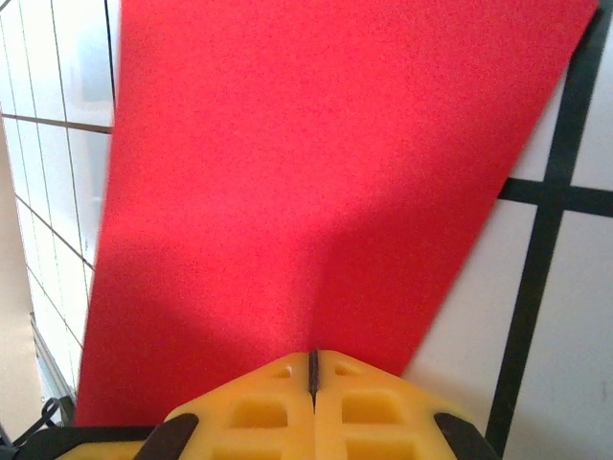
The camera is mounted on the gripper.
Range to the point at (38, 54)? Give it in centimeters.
28.8
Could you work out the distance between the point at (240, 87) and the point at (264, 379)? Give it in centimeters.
7.4
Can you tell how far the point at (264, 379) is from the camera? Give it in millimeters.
75
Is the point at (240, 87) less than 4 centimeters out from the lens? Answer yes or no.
no
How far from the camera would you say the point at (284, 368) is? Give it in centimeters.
8.1
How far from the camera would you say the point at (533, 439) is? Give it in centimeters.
7.0
